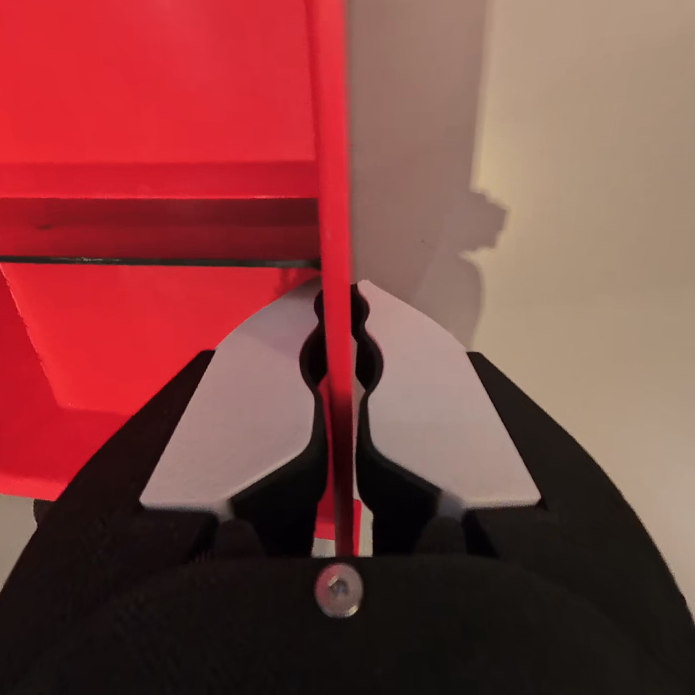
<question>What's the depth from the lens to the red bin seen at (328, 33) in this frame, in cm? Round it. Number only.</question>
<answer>6</answer>
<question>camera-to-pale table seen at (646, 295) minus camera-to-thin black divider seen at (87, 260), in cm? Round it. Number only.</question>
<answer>5</answer>
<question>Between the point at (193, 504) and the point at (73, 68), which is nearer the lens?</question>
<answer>point at (193, 504)</answer>
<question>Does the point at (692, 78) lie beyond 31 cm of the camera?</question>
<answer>no</answer>
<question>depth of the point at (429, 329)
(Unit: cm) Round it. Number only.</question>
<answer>10</answer>
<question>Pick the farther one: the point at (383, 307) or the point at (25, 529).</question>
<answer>point at (25, 529)</answer>
